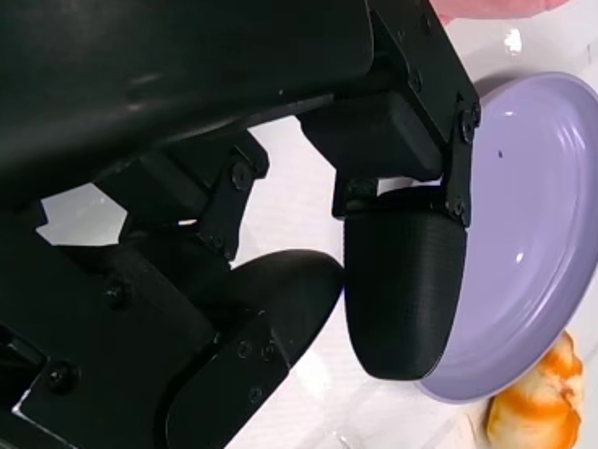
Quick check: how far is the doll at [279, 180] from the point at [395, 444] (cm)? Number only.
Not in this picture

